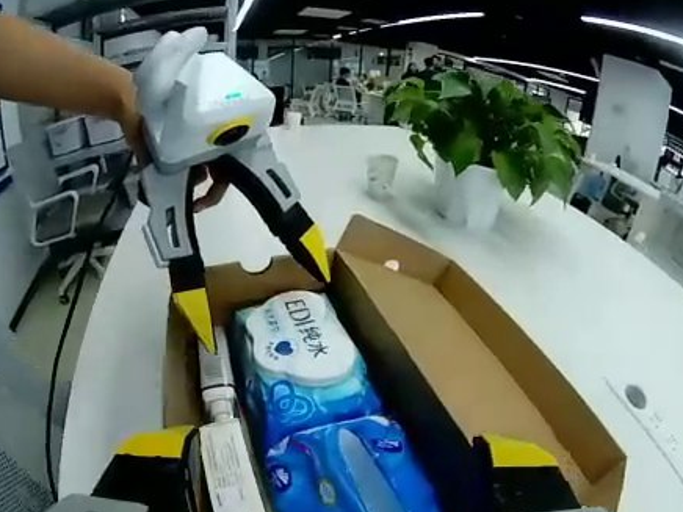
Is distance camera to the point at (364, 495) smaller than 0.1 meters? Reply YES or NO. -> NO
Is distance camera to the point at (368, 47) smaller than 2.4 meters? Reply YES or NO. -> NO
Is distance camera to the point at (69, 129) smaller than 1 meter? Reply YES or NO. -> NO
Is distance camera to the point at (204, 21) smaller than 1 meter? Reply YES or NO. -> NO
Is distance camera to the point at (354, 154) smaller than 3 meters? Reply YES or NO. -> YES
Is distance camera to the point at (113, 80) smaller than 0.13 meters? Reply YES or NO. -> NO
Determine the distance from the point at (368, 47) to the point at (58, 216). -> 6.37 meters
